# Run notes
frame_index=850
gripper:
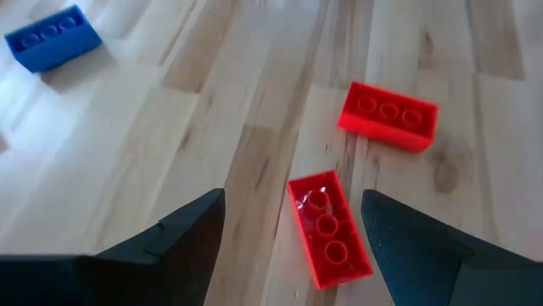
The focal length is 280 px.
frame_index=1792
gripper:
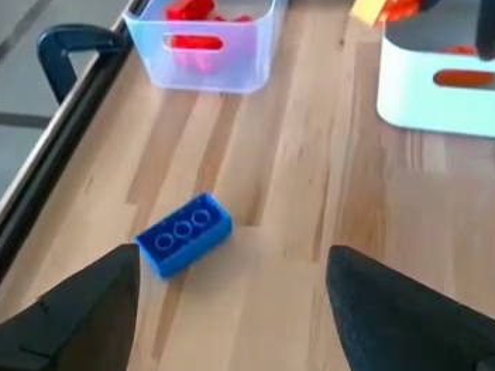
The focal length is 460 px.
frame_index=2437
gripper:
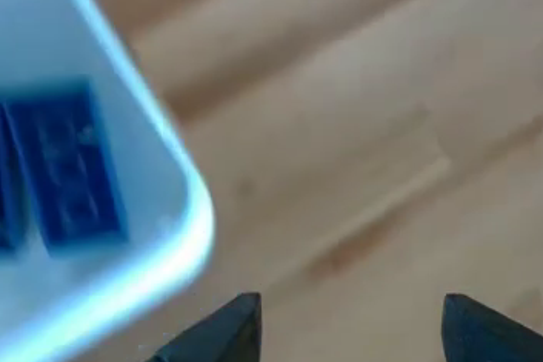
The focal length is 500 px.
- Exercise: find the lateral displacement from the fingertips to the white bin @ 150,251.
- left 8.8 cm
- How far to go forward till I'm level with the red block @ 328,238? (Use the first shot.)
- approx. 3.7 cm
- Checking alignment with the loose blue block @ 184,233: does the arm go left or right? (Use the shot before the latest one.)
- left
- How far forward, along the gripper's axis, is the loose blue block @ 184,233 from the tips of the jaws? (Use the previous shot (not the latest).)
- approx. 20.8 cm
